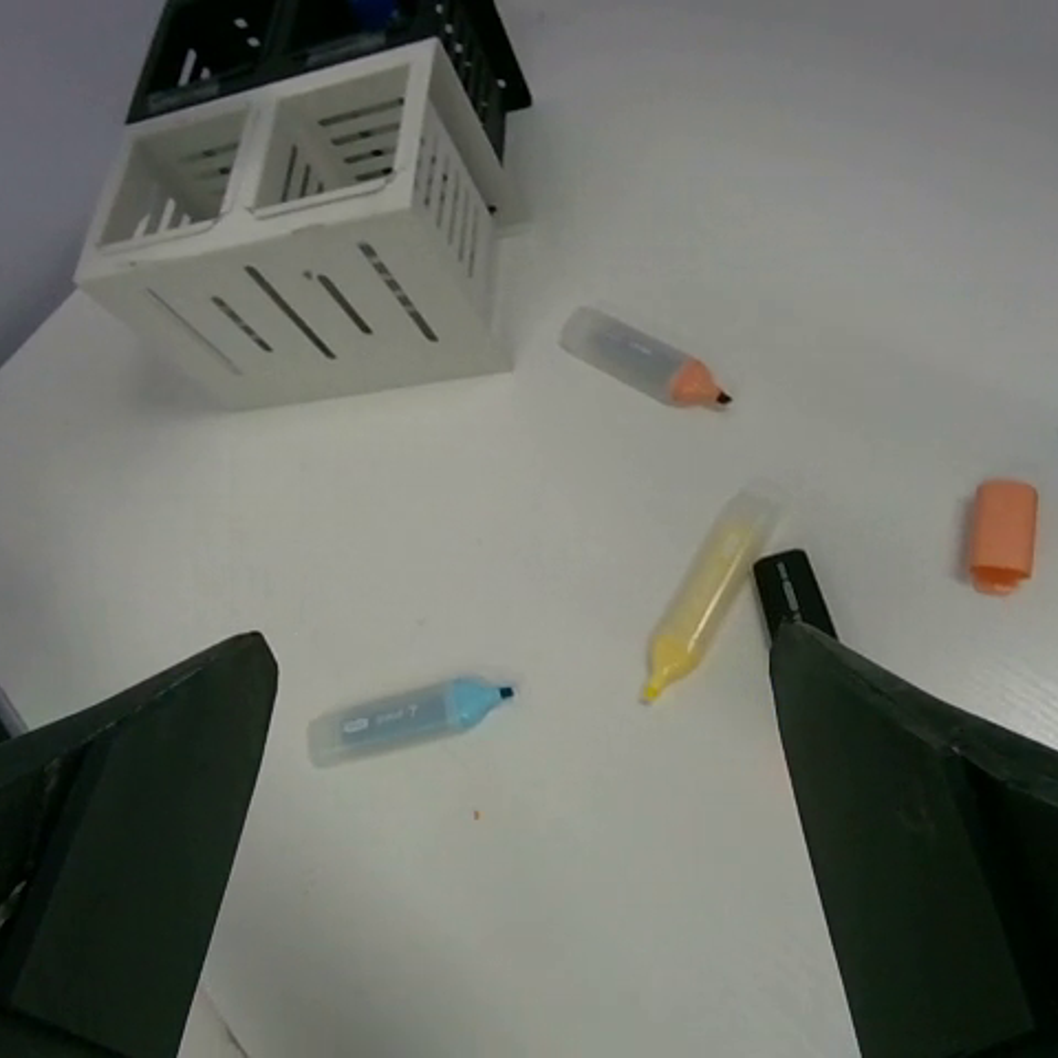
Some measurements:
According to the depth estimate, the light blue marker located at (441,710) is 16 in from the camera.
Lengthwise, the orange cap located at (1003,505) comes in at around 2 in.
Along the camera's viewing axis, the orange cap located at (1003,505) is 14 in out.
